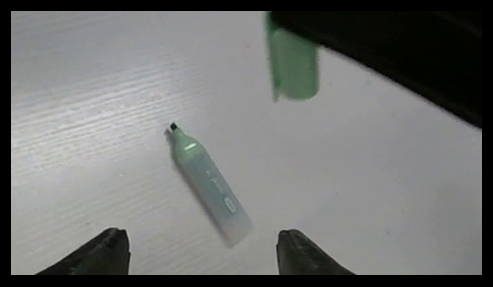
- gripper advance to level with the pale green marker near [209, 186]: 6.0 inches
